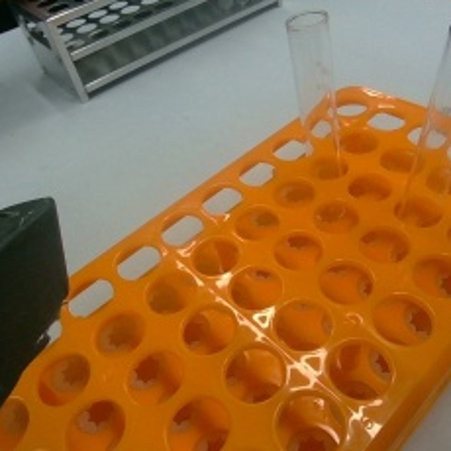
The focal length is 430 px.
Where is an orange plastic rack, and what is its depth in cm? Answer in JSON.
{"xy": [283, 334], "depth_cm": 14.3}
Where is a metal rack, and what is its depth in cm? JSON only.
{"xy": [104, 26], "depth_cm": 36.6}
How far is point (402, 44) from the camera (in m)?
0.363
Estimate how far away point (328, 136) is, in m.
0.181
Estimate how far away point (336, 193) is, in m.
0.179
